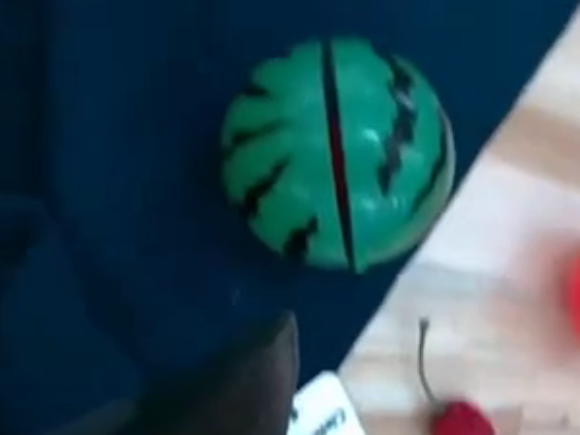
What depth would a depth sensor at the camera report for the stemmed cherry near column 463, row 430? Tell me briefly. Close to 8.1 in.
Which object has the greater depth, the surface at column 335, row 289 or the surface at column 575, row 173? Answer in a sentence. It would be the surface at column 575, row 173.
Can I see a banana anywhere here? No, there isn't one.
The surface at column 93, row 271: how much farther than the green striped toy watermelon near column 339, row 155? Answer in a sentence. The surface at column 93, row 271 is 1.1 in farther back.
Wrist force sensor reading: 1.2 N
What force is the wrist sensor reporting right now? 1.2 N
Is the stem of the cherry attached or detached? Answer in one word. Attached
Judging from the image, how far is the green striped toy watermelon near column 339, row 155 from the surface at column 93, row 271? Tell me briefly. About 2.9 in, straight-line.
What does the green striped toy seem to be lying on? Dark blue fabric
